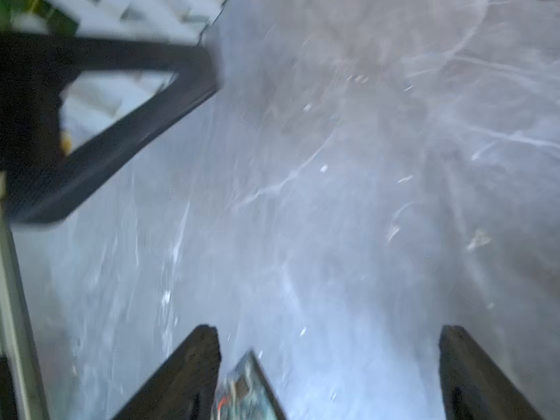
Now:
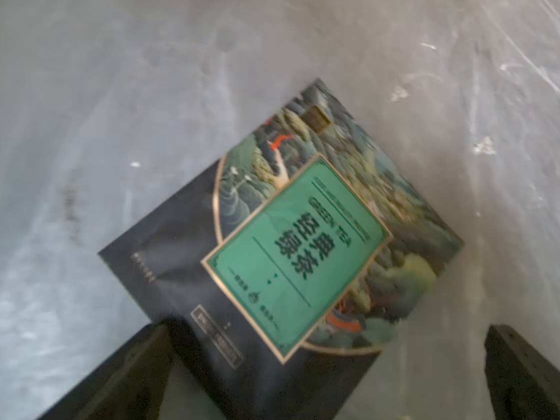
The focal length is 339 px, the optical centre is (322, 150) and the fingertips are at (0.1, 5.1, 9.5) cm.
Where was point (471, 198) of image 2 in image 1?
[478, 293]
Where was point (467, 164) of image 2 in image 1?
[466, 263]
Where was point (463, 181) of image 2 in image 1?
[466, 280]
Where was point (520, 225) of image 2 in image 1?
[539, 300]
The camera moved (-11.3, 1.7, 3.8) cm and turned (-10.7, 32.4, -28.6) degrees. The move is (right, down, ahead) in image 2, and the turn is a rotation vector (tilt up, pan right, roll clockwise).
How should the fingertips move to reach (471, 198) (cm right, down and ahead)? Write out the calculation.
Match in image 1: (478, 293)
Lens distortion: small
With the camera's turn undone = (478, 293) rotated by (10.7, -32.4, 28.6) degrees = (217, 226)
Shift in x = 217 - 471 = -254 px
Pixels from centre = 217 - 322 = -105 px
Depth = (focal length * move right - pixels from centre * move ahead) / shift = (339 * (-11.3) - (-105) * 3.8) / (-254) = (-3830.7 - (-399)) / (-254) = -3431.7 / (-254) = 13.5 cm
Right of the camera = (x - centre x) * depth / focal length = (471 - 322) * 13.5 / 339 = 5.9 cm
Down from the camera = (y - centre y) * depth / focal length = (198 - 150) * 13.5 / 339 = 1.9 cm
Offset = (right, down, depth) - fingertips = (5.9, 1.9, 13.5) - (0.1, 5.1, 9.5) = (5.8, -3.2, 4.0) cm
Between the fingers? no
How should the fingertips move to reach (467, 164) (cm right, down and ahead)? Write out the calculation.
Match in image 1: (466, 263)
Lens distortion: small
With the camera's turn undone = (466, 263) rotated by (10.7, -32.4, 28.6) degrees = (220, 199)
Shift in x = 220 - 467 = -247 px
Pixels from centre = 220 - 322 = -102 px
Depth = (focal length * move right - pixels from centre * move ahead) / shift = (339 * (-11.3) - (-102) * 3.8) / (-247) = (-3830.7 - (-387.6)) / (-247) = -3443.1 / (-247) = 13.9 cm
Right of the camera = (x - centre x) * depth / focal length = (467 - 322) * 13.9 / 339 = 5.9 cm
Down from the camera = (y - centre y) * depth / focal length = (164 - 150) * 13.9 / 339 = 0.6 cm
Offset = (right, down, depth) - fingertips = (5.9, 0.6, 13.9) - (0.1, 5.1, 9.5) = (5.8, -4.5, 4.4) cm
Between the fingers? no
